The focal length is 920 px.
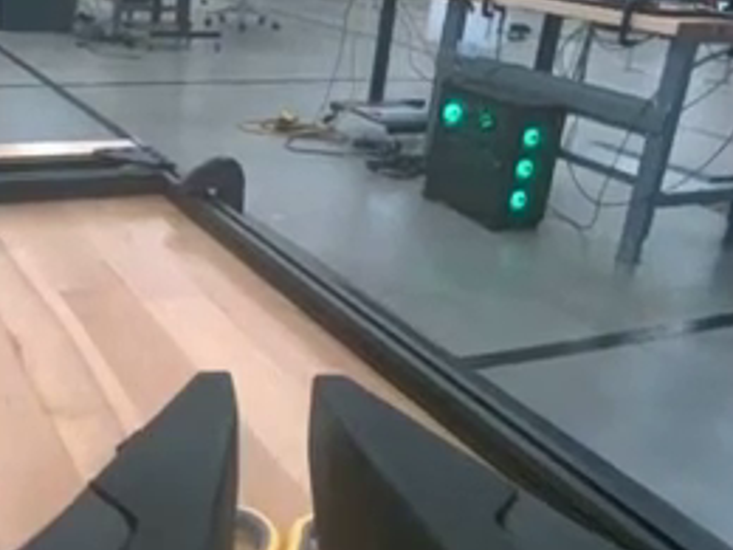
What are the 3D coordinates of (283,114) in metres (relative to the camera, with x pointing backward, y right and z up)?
(-4.273, -0.396, 0.741)

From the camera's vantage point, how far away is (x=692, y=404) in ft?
8.30

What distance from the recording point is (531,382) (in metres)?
2.52

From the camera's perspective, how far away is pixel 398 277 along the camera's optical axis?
3.06 metres

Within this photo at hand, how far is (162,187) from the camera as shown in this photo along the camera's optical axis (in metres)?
0.82

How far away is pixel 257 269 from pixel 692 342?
2.45 metres

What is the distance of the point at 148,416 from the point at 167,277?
0.19 metres

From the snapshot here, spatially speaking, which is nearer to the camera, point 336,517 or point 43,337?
point 336,517

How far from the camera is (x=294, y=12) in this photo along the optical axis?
16.671ft

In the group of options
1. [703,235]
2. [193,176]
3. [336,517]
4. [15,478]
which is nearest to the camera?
[336,517]

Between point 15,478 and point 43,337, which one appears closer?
point 15,478

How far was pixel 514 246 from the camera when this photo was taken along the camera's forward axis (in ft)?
11.48

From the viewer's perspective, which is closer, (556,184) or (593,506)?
(593,506)

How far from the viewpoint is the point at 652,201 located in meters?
3.40

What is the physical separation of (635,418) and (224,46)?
3249mm

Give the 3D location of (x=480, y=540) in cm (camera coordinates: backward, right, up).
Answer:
(-7.1, 0.8, -2.0)

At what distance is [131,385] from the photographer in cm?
49.4

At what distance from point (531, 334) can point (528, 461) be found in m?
2.37

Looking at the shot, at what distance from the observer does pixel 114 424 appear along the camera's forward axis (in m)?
0.45

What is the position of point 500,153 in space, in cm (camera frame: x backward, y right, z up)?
(-354.9, 46.6, 44.4)

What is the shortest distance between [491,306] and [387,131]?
4.409 feet

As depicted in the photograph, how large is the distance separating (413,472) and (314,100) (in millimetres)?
4443

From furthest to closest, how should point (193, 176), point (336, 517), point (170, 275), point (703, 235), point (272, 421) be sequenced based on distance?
point (703, 235), point (193, 176), point (170, 275), point (272, 421), point (336, 517)
